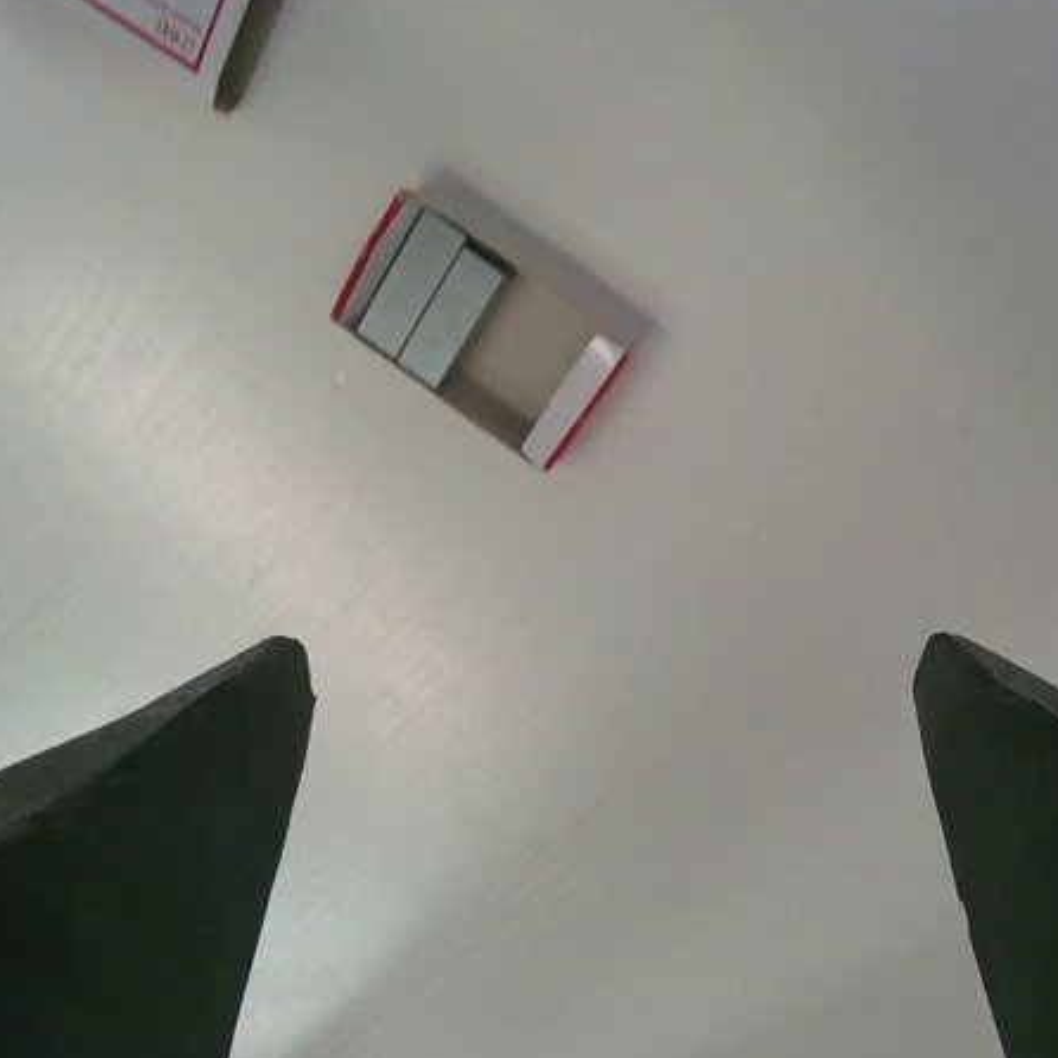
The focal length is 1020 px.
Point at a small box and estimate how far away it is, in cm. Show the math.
Position in the image: (463, 302)
Endpoints: (371, 235), (601, 398)
Apparent size = sqrt((601 - 371)^2 + (398 - 235)^2) = 282 px
Physical size: about 6.9 cm
Distance = focal length * physical size / apparent size = 1020 * 6.9 / 282 = 25.0 cm
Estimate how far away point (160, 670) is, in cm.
30.5
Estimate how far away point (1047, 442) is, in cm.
24.0
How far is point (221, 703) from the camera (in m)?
0.116
